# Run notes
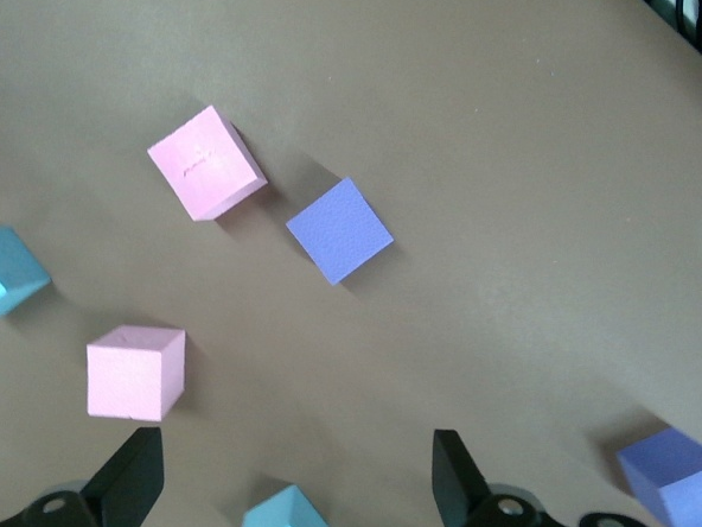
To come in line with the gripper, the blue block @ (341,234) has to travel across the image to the left.
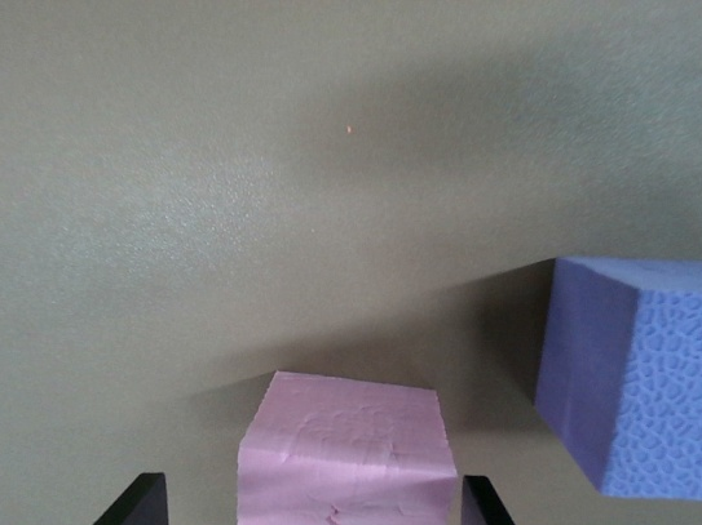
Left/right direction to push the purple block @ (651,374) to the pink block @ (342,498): left.
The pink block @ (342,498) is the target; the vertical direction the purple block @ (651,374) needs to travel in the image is down.
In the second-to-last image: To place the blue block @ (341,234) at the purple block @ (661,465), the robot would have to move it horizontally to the right in the image.
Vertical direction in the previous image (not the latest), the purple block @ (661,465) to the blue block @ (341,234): up.
